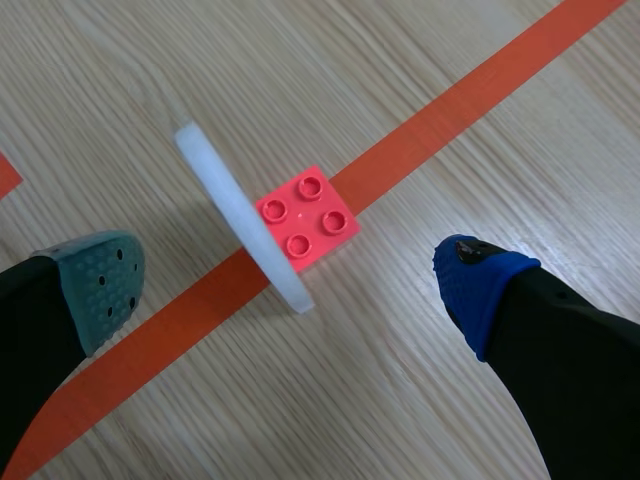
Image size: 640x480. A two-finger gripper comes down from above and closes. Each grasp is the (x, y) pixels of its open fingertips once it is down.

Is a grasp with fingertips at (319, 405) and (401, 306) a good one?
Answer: No

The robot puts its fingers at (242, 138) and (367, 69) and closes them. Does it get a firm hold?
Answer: No

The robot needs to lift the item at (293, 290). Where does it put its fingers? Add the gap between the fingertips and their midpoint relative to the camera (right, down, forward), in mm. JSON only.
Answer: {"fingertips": [[216, 261], [296, 210]], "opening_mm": 31, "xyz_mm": [-23, -1, 129]}

